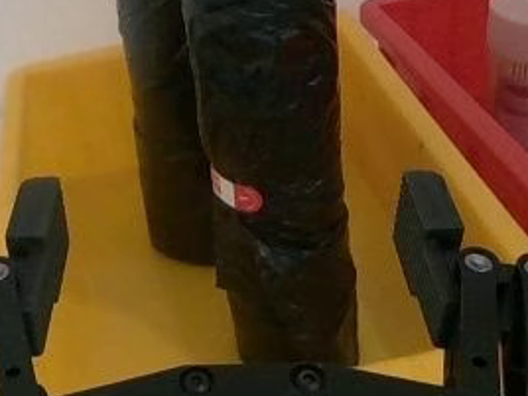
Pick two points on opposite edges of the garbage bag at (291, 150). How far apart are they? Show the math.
Physical span ≈ 4.5 cm
Opposite edges: (205, 157), (340, 147)
Span in the image = √((340 - 205)² + (157 - 147)²) = 135 px
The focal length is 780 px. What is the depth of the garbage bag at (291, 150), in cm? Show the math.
Distance from the camera = focal length × physical span / span in the image = 780 × 4.5 / 135 = 26.0 cm
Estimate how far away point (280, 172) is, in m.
0.247
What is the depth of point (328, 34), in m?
0.236
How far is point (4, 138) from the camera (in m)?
0.383
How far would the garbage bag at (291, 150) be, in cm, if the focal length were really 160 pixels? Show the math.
Distance from the camera = focal length × physical span / span in the image = 160 × 4.5 / 135 = 5.3 cm
